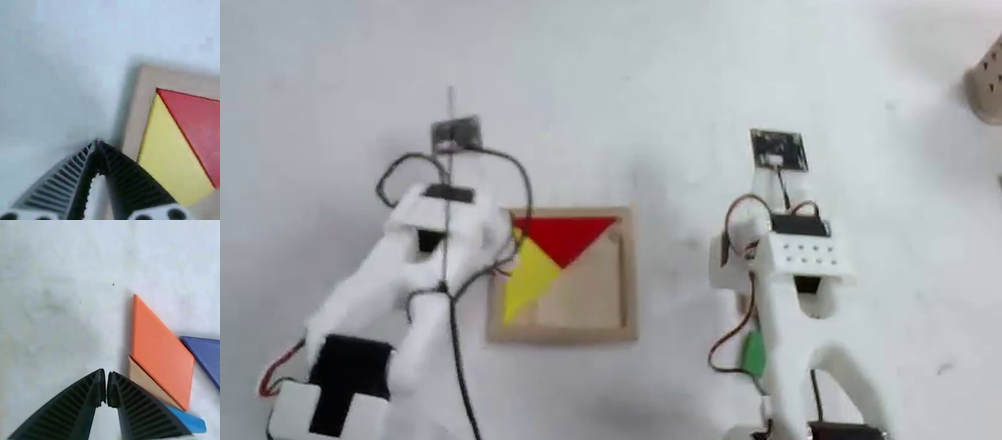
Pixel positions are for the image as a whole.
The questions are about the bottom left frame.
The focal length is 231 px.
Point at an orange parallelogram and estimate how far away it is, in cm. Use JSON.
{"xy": [159, 346], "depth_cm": 12.7}
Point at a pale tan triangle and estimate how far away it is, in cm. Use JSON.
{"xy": [147, 378], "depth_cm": 13.3}
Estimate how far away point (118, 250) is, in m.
0.121
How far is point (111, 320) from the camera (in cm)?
13.2
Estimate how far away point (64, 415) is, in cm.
9.4
